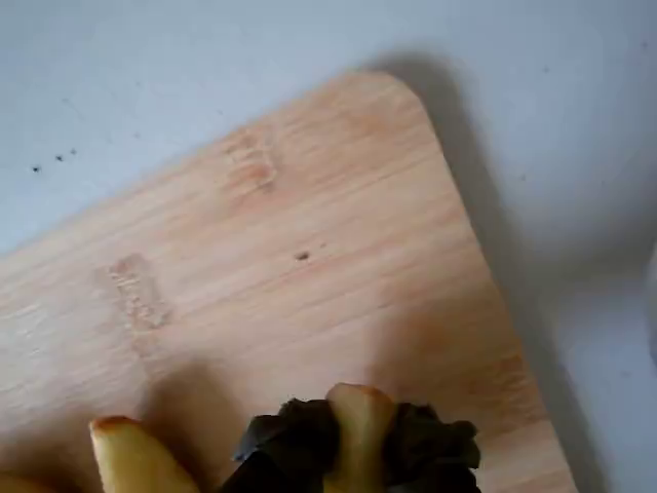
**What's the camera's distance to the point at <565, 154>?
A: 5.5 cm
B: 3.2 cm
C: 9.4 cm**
C

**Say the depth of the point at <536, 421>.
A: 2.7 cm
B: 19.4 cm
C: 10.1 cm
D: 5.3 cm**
C

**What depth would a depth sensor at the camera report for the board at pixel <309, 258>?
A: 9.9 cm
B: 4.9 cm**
A

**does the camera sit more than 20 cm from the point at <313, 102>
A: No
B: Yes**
A

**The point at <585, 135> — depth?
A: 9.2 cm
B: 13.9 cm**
A

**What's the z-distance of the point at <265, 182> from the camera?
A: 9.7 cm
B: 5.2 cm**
A

